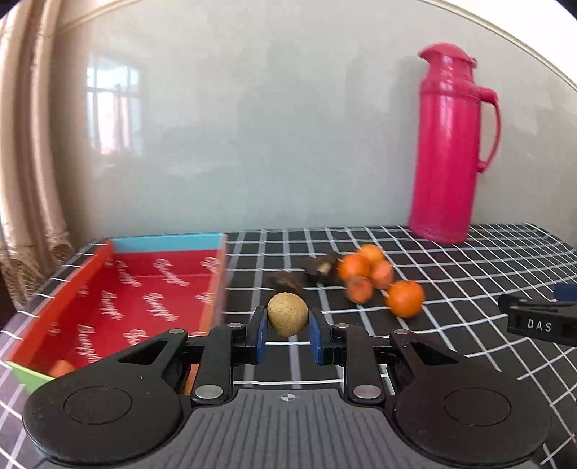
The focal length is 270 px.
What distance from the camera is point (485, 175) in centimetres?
51.8

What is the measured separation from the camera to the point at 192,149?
0.469m

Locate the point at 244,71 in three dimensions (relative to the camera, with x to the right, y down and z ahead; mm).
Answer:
(-81, -327, 417)

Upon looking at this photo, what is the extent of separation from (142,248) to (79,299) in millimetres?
118

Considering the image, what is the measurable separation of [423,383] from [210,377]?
0.058 m

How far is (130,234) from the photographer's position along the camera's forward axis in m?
0.521

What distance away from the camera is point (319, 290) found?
32.3 centimetres

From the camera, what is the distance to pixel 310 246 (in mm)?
434

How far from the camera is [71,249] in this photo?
47.3 centimetres

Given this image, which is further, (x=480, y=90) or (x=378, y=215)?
(x=378, y=215)

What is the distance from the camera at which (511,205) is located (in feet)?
1.810

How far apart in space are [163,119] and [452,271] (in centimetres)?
57.1

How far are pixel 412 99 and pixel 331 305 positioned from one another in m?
0.447

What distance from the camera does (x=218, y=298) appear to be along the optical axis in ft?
0.768

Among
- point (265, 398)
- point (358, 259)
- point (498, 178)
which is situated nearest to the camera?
point (265, 398)

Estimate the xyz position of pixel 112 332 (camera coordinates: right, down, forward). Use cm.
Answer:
(-18.5, 8.8, 23.1)

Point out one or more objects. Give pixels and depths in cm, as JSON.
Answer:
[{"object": "round tan fruit", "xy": [287, 314], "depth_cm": 12.5}, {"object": "red box", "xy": [119, 288], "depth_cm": 30.6}]

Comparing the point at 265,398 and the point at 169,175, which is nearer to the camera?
the point at 265,398
